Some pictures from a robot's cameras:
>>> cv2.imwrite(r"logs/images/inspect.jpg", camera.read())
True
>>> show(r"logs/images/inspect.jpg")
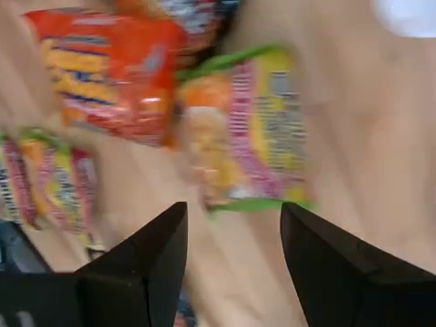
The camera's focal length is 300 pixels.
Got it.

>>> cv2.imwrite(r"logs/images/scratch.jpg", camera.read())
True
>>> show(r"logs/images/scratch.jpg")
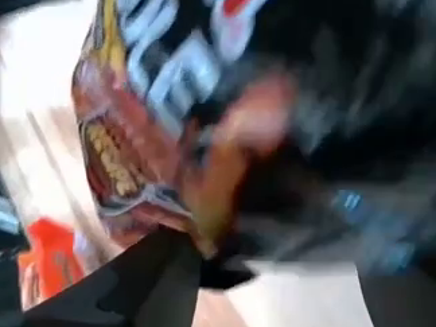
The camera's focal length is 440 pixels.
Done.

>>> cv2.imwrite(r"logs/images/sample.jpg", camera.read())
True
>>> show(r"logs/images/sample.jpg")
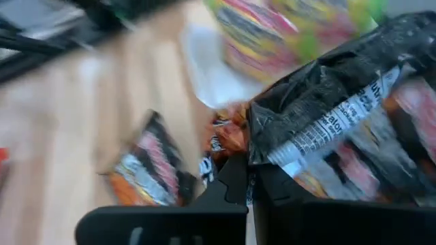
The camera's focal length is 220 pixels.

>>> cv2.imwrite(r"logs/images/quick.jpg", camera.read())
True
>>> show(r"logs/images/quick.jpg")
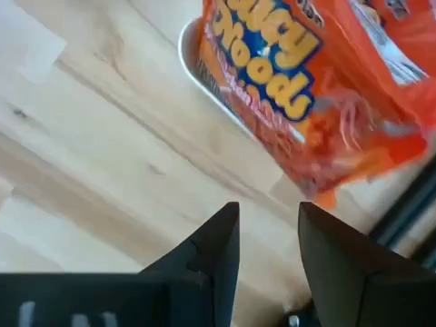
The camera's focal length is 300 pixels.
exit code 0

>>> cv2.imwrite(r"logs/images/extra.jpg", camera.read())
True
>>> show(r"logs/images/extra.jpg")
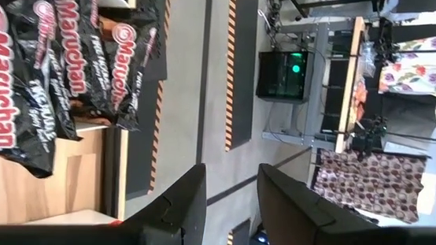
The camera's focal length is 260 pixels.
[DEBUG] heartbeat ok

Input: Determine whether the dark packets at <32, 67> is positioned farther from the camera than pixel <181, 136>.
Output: No.
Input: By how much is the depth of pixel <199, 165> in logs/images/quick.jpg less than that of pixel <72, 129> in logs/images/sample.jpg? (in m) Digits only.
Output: 0.127
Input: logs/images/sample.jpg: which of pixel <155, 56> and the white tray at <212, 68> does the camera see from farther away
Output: pixel <155, 56>
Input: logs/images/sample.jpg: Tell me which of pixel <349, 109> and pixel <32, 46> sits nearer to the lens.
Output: pixel <349, 109>
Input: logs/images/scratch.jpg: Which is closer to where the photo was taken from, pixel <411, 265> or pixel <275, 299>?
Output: pixel <411, 265>
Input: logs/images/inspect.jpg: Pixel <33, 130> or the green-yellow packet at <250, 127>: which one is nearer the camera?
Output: green-yellow packet at <250, 127>
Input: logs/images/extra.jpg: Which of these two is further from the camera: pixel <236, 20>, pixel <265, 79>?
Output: pixel <265, 79>
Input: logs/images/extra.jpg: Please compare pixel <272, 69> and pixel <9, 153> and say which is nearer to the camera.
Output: pixel <9, 153>
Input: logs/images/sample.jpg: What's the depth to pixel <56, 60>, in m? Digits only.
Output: 0.525
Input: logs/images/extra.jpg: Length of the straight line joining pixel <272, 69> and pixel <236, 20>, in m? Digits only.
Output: 0.651
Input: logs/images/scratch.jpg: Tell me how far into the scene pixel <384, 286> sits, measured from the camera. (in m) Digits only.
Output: 0.086
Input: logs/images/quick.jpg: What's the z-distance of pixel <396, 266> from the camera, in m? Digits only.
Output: 0.057
